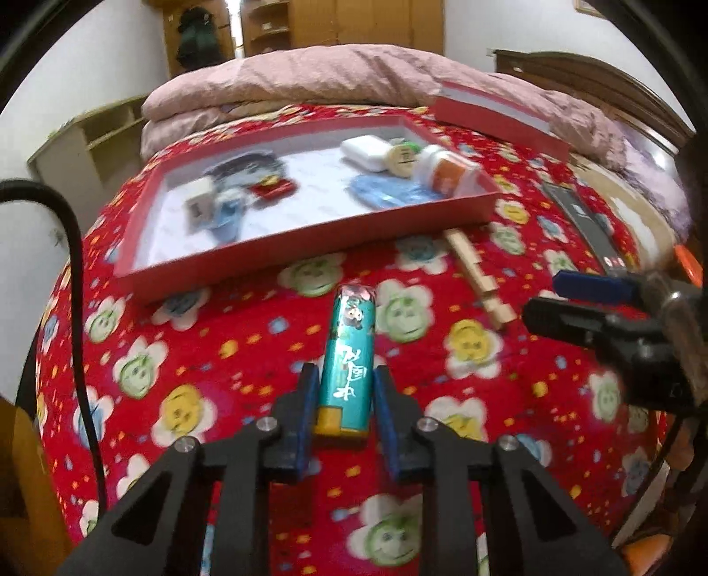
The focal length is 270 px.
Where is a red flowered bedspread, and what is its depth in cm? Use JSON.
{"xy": [200, 363], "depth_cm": 12.9}
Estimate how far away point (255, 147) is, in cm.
24.0
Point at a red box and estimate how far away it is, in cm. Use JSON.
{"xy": [465, 107], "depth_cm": 34.1}
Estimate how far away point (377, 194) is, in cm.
19.5
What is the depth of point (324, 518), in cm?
8.8
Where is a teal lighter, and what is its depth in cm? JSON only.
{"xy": [345, 391], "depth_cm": 11.1}
